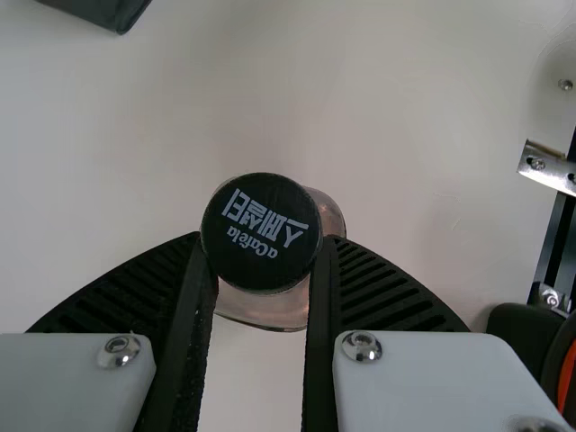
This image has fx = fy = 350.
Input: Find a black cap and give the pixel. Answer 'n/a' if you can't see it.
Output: x=261, y=232
